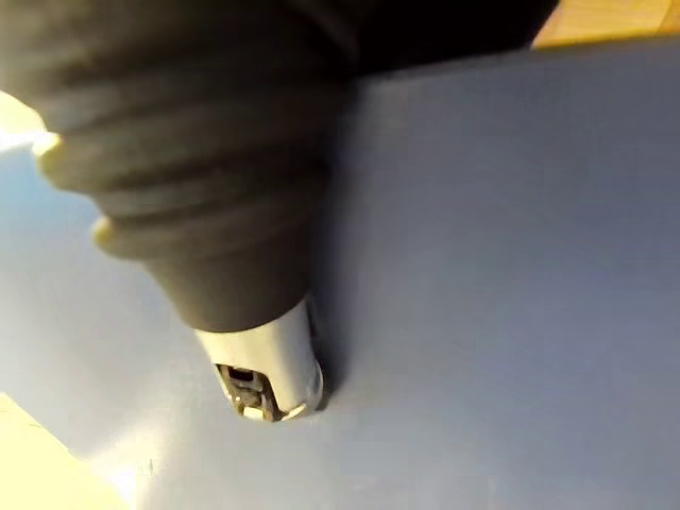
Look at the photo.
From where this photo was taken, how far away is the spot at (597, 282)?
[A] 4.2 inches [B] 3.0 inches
B
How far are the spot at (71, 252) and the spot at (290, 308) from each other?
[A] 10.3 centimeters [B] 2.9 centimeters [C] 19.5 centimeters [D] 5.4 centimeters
A
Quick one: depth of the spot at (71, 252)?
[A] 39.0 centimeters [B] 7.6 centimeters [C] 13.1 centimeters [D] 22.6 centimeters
C
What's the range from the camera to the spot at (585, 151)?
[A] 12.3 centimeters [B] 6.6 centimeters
B
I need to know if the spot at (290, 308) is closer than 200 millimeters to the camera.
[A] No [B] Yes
B
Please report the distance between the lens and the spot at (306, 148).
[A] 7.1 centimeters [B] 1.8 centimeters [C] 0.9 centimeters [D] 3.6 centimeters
A
